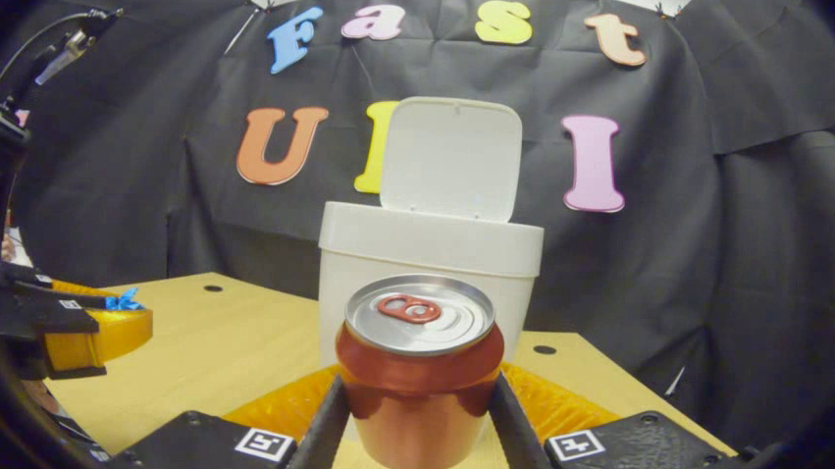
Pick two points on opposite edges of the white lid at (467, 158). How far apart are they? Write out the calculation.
True size ≈ 19.7 cm
Edge pixels: (384, 149), (519, 165)
Apparent size = √((519 - 384)² + (165 - 149)²) = 136 px
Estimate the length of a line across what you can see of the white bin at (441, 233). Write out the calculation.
True size ≈ 19.3 cm
Edge pixels: (321, 231), (543, 231)
Apparent size = 543 - 321 = 222 px
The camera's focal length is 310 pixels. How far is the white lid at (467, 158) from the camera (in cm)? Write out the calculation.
Depth = focal length × true size / apparent size = 310 × 19.7 / 136 = 44.9 cm
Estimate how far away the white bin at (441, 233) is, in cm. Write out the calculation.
Depth = focal length × true size / apparent size = 310 × 19.3 / 222 = 27.0 cm
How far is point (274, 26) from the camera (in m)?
0.97
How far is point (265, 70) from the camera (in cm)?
94.3
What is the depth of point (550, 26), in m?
0.80
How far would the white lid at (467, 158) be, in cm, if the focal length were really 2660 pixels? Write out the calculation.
Depth = focal length × true size / apparent size = 2660 × 19.7 / 136 = 385.3 cm
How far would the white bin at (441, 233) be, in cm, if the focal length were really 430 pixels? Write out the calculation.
Depth = focal length × true size / apparent size = 430 × 19.3 / 222 = 37.4 cm
